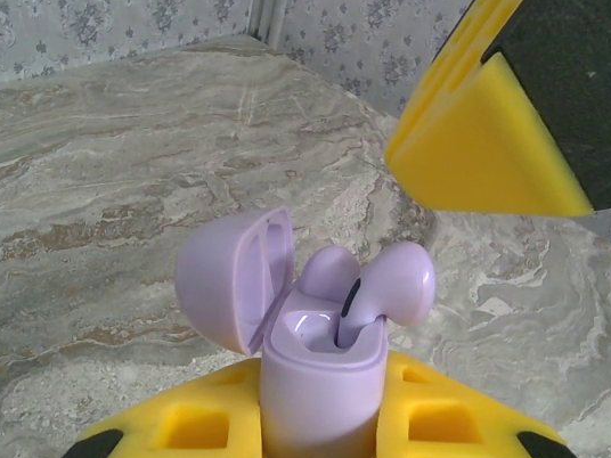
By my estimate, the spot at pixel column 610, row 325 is 42.8 centimeters from the camera.
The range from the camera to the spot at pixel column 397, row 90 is 67.8 centimeters.
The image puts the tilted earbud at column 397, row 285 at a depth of 7.2 centimeters.
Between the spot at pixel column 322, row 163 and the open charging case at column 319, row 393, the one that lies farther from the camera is the spot at pixel column 322, row 163.
